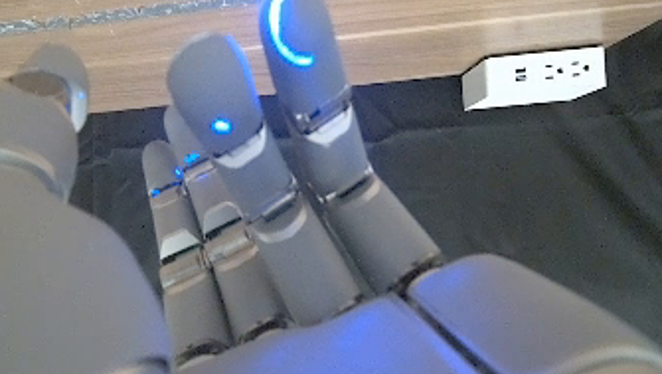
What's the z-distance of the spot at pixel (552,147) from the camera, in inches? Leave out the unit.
25.5
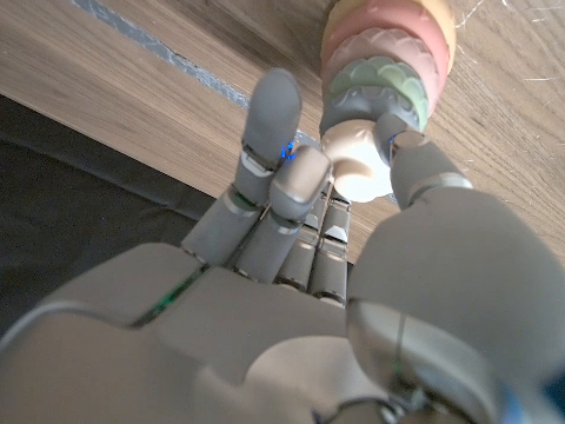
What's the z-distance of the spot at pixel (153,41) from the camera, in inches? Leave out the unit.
10.0
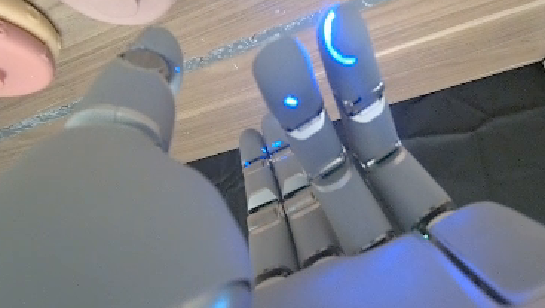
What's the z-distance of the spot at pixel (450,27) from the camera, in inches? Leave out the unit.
13.8
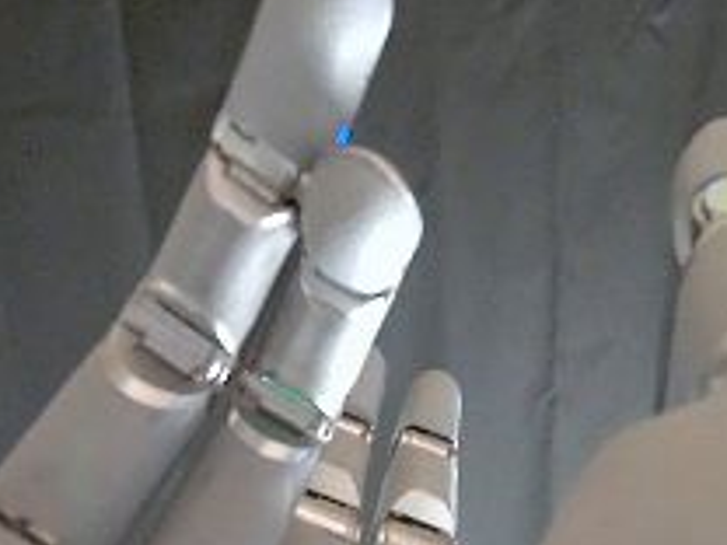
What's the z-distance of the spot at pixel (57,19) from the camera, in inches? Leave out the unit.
20.8
